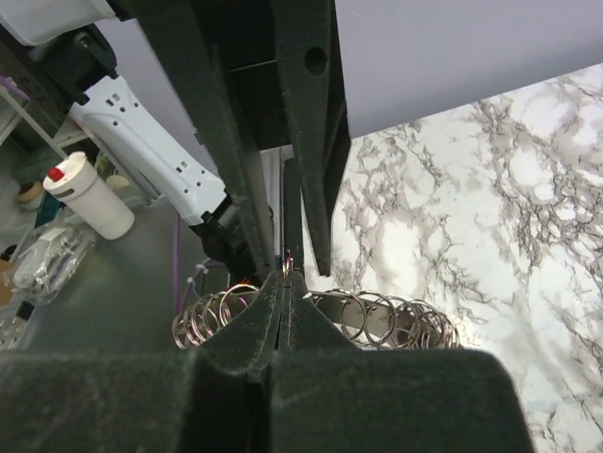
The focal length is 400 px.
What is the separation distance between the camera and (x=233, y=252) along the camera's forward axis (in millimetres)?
551

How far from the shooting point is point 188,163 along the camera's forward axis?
49.6cm

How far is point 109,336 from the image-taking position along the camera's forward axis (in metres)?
0.63

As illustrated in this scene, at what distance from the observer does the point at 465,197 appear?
579 mm

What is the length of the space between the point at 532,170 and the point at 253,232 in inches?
21.71

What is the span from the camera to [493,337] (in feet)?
1.44

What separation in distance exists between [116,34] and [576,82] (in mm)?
765

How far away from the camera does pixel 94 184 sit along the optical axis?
0.73 m

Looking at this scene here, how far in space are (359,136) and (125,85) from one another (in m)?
0.47

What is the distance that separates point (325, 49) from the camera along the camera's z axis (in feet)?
0.44

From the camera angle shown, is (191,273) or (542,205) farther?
(191,273)

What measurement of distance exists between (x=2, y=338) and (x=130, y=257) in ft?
0.89

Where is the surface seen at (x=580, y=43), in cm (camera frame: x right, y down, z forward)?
(48.6, -31.8, 67.8)

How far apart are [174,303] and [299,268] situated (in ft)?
0.70

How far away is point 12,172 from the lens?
2.61 metres

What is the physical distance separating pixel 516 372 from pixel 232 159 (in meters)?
0.40

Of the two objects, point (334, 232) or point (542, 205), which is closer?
point (542, 205)

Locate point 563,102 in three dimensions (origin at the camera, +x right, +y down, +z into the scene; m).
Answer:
(0.428, -0.201, 0.635)

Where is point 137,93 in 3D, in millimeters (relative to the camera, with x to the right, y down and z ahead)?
(-296, -240, 711)

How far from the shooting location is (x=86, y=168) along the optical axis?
0.71 metres

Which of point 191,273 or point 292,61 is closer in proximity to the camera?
point 292,61

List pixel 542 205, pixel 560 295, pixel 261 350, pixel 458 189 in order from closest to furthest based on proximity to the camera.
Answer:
pixel 261 350
pixel 560 295
pixel 542 205
pixel 458 189

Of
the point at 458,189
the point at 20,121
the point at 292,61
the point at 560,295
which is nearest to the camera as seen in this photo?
the point at 292,61
